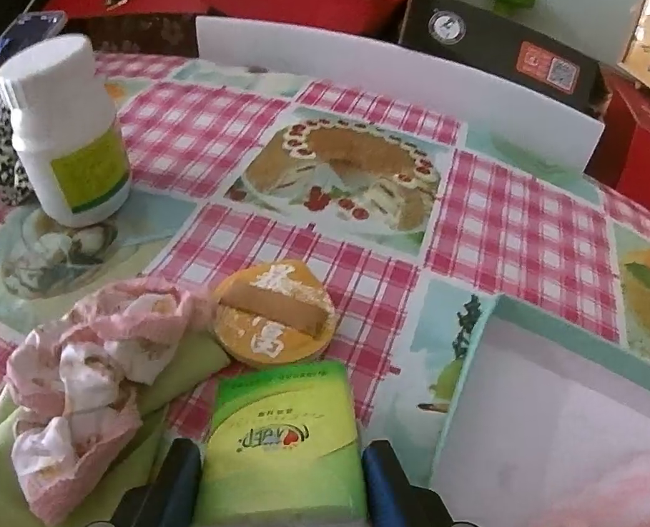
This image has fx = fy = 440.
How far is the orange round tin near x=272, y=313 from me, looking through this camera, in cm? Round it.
17 centimeters
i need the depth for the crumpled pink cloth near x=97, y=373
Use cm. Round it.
12 centimeters
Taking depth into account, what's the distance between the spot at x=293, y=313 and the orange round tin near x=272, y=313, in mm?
8 millimeters
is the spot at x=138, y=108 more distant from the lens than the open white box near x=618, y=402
yes
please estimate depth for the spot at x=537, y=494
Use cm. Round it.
14 centimeters
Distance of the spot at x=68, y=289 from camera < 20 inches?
yes
